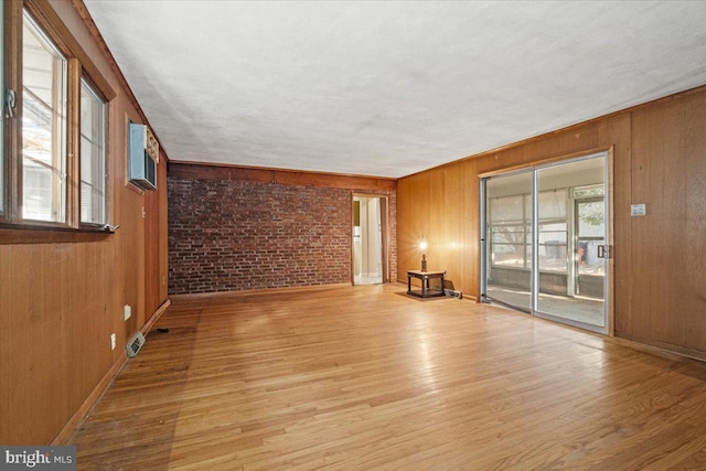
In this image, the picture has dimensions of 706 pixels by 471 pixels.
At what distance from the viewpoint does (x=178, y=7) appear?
2.01 metres

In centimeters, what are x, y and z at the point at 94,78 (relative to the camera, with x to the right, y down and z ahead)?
(-182, -110, 238)

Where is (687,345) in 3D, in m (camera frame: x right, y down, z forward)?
(3.19, 1.05, 3.22)

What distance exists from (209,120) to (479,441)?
4.11 metres

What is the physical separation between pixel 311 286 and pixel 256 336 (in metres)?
3.42

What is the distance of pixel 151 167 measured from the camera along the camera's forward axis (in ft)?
12.5

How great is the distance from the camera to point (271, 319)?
4699 millimetres

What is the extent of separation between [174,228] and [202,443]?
202 inches

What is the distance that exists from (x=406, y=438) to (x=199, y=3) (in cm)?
279

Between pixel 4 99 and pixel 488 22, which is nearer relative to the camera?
pixel 4 99

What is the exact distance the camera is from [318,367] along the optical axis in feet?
9.75

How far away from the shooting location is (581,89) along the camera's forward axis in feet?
10.3

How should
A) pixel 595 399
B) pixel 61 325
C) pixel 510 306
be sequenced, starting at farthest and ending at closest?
pixel 510 306 → pixel 595 399 → pixel 61 325

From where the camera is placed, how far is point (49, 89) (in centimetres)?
192

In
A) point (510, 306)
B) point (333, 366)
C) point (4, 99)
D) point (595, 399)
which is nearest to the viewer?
point (4, 99)

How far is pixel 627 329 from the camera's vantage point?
3701 millimetres

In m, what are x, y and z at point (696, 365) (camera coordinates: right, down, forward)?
(3.04, 1.15, 3.00)

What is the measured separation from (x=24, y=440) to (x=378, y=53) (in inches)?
117

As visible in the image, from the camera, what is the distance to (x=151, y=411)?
2.22 m

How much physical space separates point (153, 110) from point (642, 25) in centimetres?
435

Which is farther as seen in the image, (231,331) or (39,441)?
(231,331)

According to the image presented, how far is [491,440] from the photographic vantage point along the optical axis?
1.90 m

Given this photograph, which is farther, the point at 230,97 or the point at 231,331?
the point at 231,331
